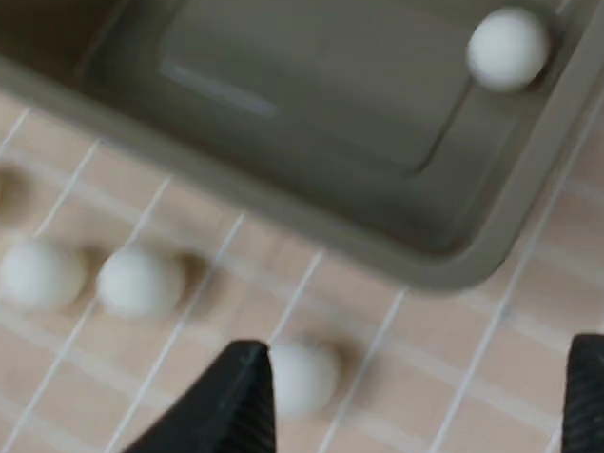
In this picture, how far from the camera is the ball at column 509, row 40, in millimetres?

approximately 441 millimetres

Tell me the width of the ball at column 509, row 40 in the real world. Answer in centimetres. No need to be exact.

approximately 5 centimetres

